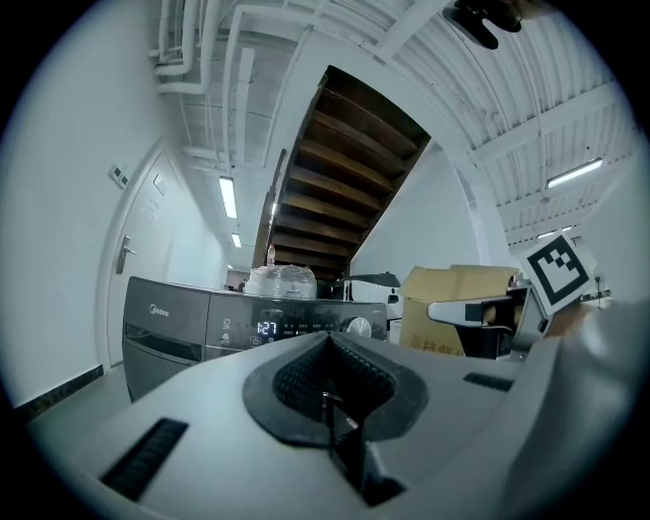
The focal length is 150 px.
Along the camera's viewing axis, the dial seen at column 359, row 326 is 0.29 metres out.
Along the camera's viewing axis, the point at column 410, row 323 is 0.75 metres out.
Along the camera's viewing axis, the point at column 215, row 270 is 3.69 metres out.
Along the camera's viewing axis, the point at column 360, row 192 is 1.67 metres out.
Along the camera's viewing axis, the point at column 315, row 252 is 2.24 metres out.
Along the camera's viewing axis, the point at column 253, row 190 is 2.35 metres out.
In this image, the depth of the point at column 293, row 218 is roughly 1.76 metres.
